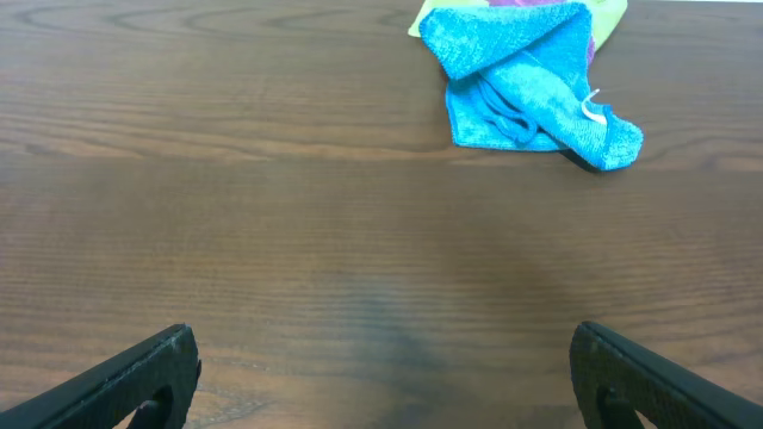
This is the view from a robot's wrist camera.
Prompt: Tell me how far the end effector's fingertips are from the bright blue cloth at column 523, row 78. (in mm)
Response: Approximately 300 mm.

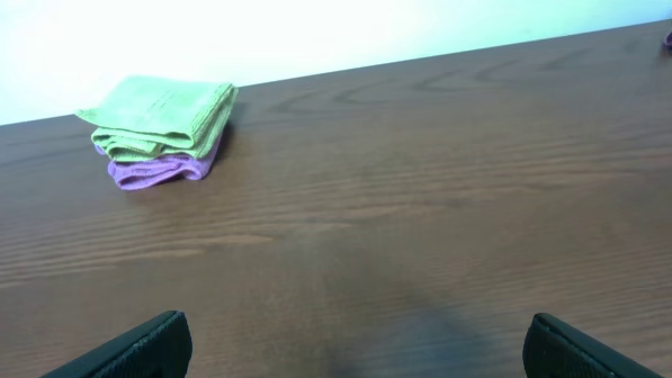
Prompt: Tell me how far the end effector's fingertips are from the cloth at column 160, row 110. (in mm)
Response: Approximately 390 mm.

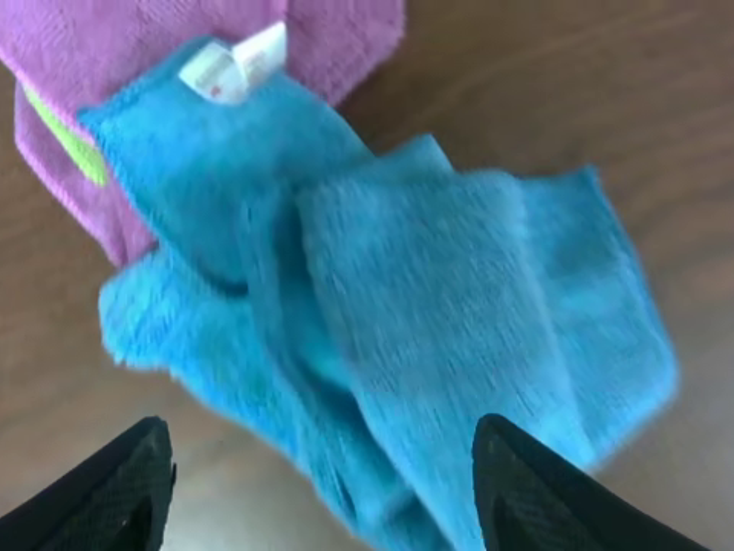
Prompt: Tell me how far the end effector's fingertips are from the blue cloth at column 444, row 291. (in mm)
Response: Approximately 80 mm.

